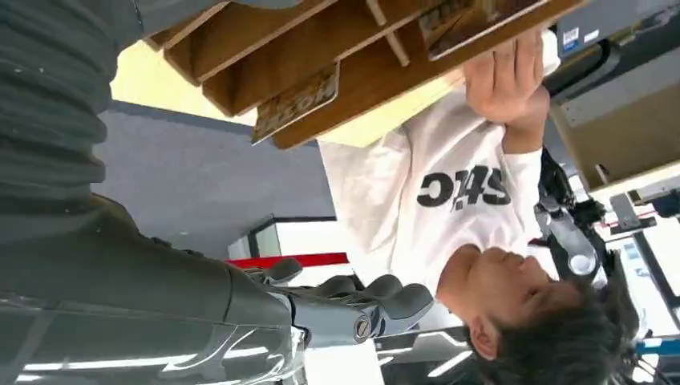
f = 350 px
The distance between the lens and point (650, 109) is 208 cm.
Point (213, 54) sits 18 cm from the camera.
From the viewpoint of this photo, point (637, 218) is 400 cm away.
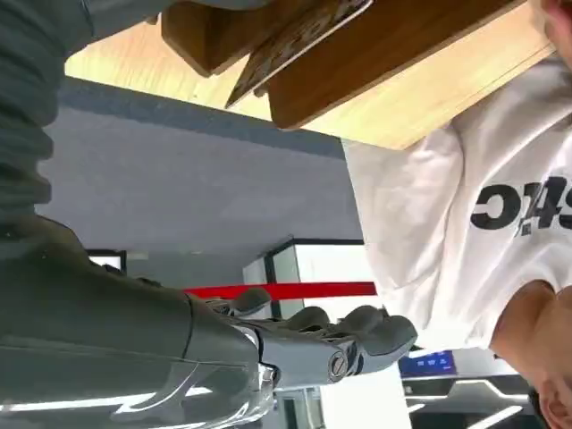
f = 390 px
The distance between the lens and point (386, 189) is 51 cm.
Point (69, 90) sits 133 cm from the camera.
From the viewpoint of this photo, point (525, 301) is 48 cm away.
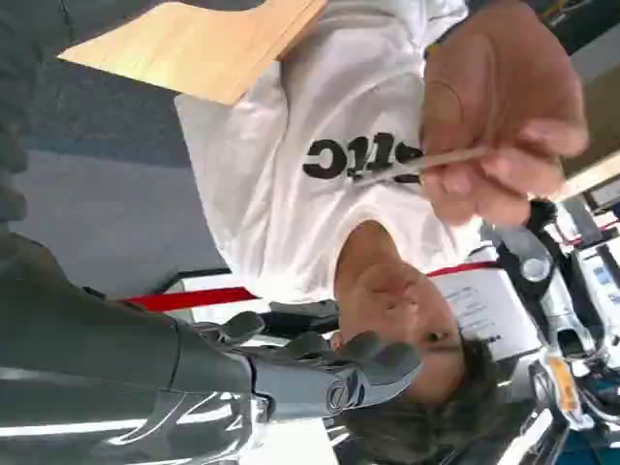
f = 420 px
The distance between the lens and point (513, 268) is 155 cm.
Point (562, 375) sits 161 cm from the camera.
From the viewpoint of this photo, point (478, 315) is 593 cm away.
